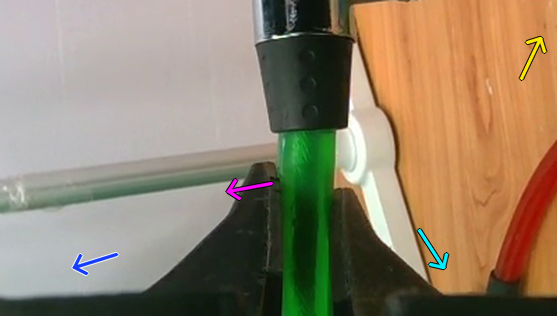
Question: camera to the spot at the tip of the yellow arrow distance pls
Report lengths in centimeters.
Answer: 29.4

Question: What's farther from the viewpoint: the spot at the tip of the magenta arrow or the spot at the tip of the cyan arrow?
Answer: spot at the tip of the magenta arrow

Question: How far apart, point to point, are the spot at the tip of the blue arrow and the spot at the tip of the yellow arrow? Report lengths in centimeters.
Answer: 49.0

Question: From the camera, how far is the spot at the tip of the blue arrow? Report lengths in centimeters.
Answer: 61.2

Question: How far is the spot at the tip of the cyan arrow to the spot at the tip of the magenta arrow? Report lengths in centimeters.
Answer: 30.4

